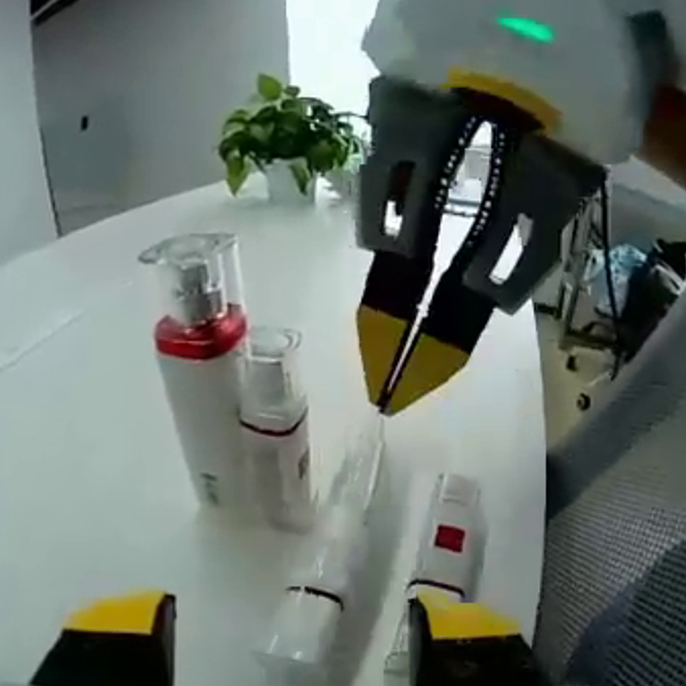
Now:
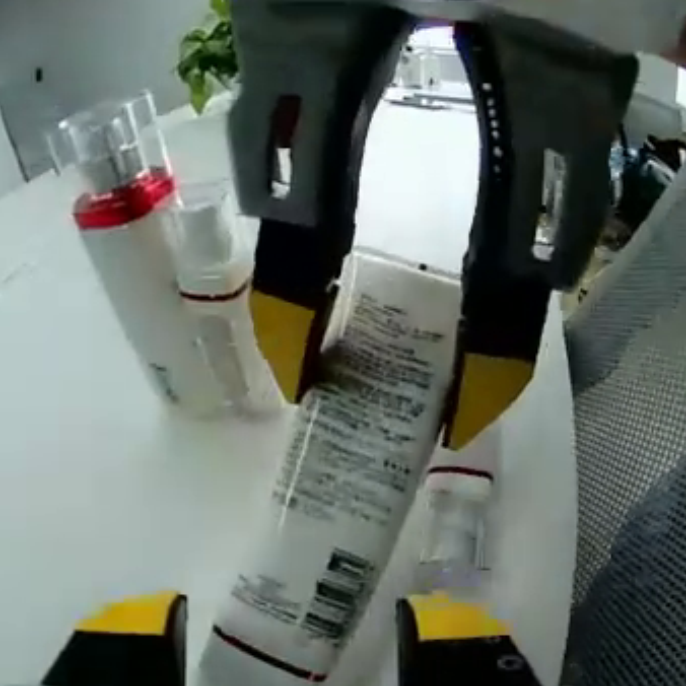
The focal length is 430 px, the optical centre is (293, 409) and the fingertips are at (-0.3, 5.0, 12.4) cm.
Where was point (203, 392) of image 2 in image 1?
[245, 502]
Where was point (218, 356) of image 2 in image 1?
[263, 476]
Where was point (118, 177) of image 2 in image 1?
[202, 315]
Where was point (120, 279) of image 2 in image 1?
[189, 399]
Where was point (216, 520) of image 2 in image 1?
[243, 609]
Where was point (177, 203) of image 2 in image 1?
[248, 352]
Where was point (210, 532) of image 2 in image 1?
[237, 619]
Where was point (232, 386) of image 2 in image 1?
[271, 501]
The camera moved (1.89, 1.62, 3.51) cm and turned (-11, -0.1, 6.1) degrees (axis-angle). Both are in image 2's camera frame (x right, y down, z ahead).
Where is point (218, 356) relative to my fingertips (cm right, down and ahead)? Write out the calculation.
Same point in image 1: (263, 476)
Lens distortion: small
Corrected for the turn = (263, 476) rotated by (11, 0.1, -6.1) degrees = (267, 396)
Parallax in x = 267 - 218 = 49 px
Pixels from centre = 267 - 293 = -26 px
Depth = (focal length * move right - pixels from centre * move ahead) / parallax = (430 * 1.89 - (-26) * 3.51) / 49 = (812.7 - (-91.26)) / 49 = 903.96 / 49 = 18.4 cm
Right of the camera = (x - centre x) * depth / focal length = (218 - 293) * 18.4 / 430 = -3.2 cm
Down from the camera = (y - centre y) * depth / focal length = (356 - 409) * 18.4 / 430 = -2.3 cm
From the fingertips = (right, down, depth) - fingertips = (-3.2, -2.3, 18.4) - (-0.3, 5.0, 12.4) = (-2.9, -7.3, 6.0) cm
Would closing now pinch that exact spot? no
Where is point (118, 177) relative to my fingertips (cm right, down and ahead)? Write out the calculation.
Same point in image 1: (202, 315)
Lens distortion: too large to triangulate
Estimated depth: about 13.1 cm
Right of the camera: about -6.4 cm
Down from the camera: about -8.5 cm
From the fingertips = (right, down, depth) - fingertips = (-6.4, -8.5, 13.1) - (-0.3, 5.0, 12.4) = (-6.1, -13.5, 0.7) cm
Would closing now pinch that exact spot? no
